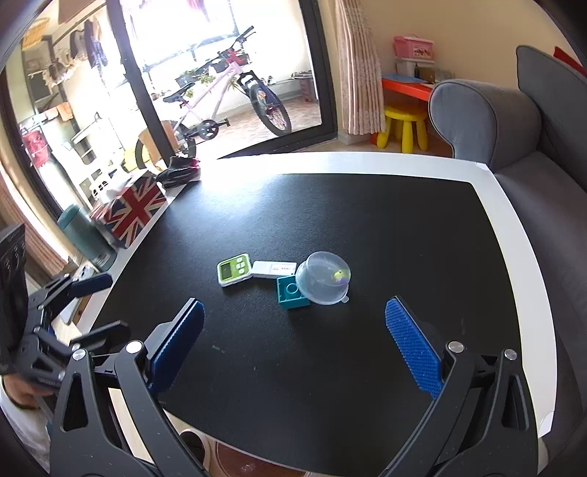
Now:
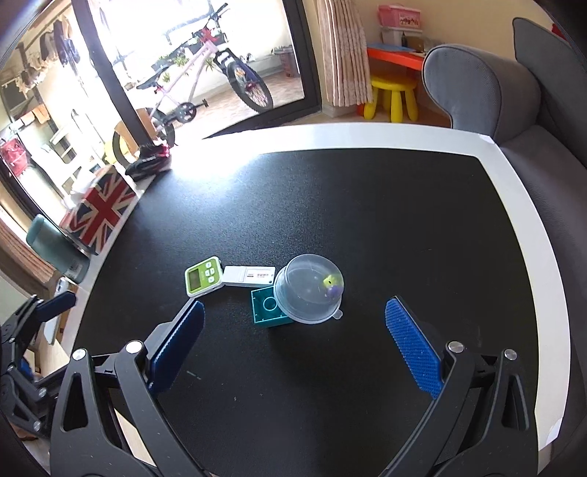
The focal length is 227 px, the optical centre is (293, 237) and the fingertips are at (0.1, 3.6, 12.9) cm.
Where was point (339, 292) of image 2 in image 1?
[346, 281]
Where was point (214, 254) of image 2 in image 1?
[244, 252]
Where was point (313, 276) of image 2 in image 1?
[327, 267]
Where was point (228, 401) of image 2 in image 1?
[248, 372]
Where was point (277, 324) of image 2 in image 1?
[296, 305]
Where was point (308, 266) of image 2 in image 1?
[324, 260]
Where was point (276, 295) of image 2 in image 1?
[298, 281]
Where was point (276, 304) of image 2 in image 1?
[297, 288]
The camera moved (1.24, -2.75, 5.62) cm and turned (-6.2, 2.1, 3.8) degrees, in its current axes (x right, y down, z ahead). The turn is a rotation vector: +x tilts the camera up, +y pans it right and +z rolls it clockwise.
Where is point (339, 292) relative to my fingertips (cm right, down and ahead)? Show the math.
Same point in image 1: (346, 281)
Lens distortion: small
Without the rotation = (346, 281) rotated by (6.2, -2.1, -3.8) degrees = (339, 252)
Disparity in y = 252 − 292 = -40 px
Pixels from centre = 252 − 237 = 15 px
Depth = (focal length × move down − pixels from centre × move ahead) / disparity = (227 × (-2.75) − 15 × 5.62) / (-40) = (-624.25 − 84.3) / (-40) = -708.55 / (-40) = 17.7 cm
Right of the camera ≈ 3.7 cm
Down from the camera ≈ 4.4 cm
Offset = (right, down, depth) − fingertips = (3.7, 4.4, 17.7) − (0.1, 3.6, 12.9) = (3.6, 0.8, 4.8) cm
Between the fingers? no
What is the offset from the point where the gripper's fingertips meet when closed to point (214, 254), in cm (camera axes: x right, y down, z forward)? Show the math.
Same point in image 1: (244, 252)
Lens distortion: small
Without the rotation = (244, 252) rotated by (6.2, -2.1, -3.8) degrees = (236, 231)
Disparity in y = 231 − 254 = -23 px
Pixels from centre = 231 − 237 = -6 px
Depth = (focal length × move down − pixels from centre × move ahead) / disparity = (227 × (-2.75) − (-6) × 5.62) / (-23) = (-624.25 − (-33.72)) / (-23) = -590.53 / (-23) = 25.7 cm
Right of the camera ≈ -9.4 cm
Down from the camera ≈ 2.0 cm
Offset = (right, down, depth) − fingertips = (-9.4, 2.0, 25.7) − (0.1, 3.6, 12.9) = (-9.5, -1.6, 12.8) cm
Between the fingers? no
